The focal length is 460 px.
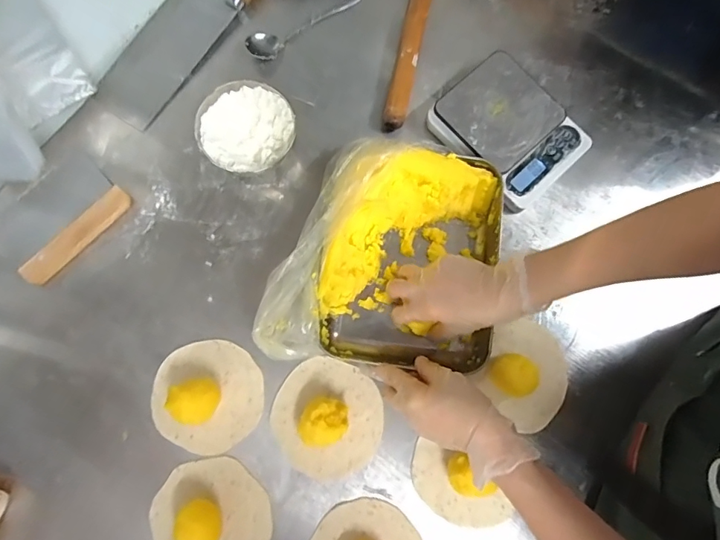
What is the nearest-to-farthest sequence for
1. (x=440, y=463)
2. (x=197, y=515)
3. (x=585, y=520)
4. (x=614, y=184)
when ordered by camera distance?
(x=585, y=520), (x=197, y=515), (x=440, y=463), (x=614, y=184)

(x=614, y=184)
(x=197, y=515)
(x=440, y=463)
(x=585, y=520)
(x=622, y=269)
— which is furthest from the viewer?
(x=614, y=184)

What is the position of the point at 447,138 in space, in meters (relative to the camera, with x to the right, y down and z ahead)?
(0.109, -0.164, 0.571)

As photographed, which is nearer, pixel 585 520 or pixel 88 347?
pixel 585 520

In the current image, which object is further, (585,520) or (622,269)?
(622,269)

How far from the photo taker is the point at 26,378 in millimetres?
538

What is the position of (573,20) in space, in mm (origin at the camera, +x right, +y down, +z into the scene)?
(301, -352, 646)

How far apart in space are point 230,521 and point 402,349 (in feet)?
0.869

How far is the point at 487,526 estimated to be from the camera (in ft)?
1.669

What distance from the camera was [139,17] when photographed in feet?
2.009

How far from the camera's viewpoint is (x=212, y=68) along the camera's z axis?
59.8cm

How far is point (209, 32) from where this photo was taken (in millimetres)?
606

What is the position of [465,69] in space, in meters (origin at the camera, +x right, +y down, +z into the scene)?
(0.142, -0.271, 0.620)

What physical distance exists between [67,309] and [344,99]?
43.7 centimetres

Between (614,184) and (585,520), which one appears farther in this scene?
(614,184)

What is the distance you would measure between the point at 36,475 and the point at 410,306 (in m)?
0.462

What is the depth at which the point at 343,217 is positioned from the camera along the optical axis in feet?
1.632

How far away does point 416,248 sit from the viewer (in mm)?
564

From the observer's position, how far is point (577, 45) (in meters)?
0.667

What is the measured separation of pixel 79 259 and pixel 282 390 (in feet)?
0.949

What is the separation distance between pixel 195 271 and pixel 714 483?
0.522 meters

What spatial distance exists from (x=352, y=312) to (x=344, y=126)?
246 millimetres

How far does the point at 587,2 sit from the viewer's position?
2.101ft
